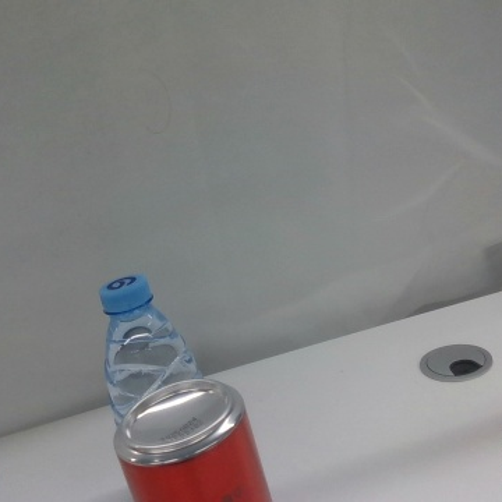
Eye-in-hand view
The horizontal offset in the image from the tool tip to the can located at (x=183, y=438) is 2.9cm to the left.
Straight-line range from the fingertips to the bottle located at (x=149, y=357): 29.4cm.
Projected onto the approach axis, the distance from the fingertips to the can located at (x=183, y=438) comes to 14.3cm.
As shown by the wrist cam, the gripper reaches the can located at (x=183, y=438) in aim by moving down.
